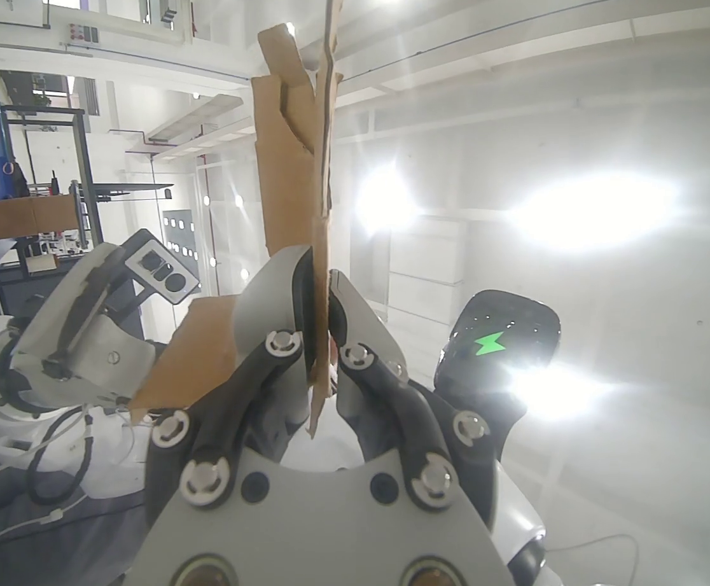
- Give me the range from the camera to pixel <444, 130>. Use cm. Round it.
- 418 cm.
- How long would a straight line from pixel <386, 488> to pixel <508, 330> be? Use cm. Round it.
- approx 51 cm
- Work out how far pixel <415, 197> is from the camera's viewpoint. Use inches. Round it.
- The depth is 179 in.
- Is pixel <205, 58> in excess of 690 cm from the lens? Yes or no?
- No.
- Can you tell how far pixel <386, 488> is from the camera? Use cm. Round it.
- Its depth is about 7 cm.
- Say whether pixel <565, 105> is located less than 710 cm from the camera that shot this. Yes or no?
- Yes.
